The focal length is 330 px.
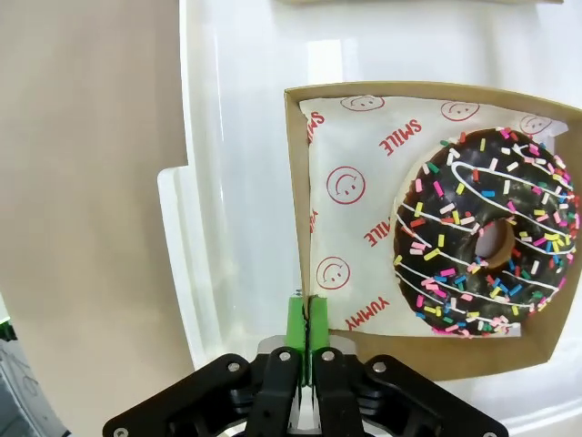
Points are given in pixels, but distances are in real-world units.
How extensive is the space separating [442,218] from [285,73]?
94mm

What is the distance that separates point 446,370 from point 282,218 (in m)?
0.11

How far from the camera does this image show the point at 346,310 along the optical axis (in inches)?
6.52

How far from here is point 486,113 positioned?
12.5 centimetres

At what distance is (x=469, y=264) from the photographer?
11.6cm

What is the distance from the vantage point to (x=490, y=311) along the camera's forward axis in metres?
0.12

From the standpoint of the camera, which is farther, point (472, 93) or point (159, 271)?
point (159, 271)

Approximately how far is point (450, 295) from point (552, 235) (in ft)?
0.17

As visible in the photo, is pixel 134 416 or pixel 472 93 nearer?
pixel 134 416

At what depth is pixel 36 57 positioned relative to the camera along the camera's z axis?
0.16 metres

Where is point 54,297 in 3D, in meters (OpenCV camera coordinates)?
(-0.192, 0.057, 0.208)

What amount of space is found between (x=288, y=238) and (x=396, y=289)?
6.0 centimetres

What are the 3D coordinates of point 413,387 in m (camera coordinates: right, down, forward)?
(0.034, 0.047, 0.084)

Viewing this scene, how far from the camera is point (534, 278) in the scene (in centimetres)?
11.4

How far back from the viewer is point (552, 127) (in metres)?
0.12

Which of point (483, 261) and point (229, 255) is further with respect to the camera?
point (229, 255)

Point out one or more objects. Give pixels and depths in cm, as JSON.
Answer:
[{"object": "chocolate donut", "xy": [455, 228], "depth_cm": 11.2}]

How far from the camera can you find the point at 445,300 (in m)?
0.12
